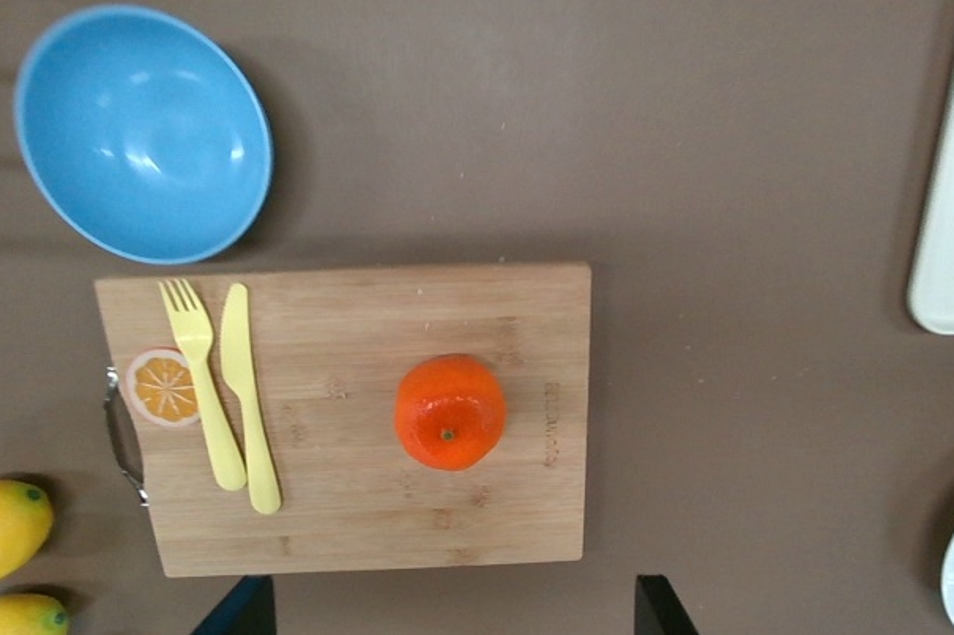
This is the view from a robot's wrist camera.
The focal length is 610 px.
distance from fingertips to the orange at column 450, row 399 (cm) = 21.7
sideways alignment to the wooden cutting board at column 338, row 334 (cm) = left by 9.8
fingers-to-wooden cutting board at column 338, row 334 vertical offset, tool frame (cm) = up by 5.6
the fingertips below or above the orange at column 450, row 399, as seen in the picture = below
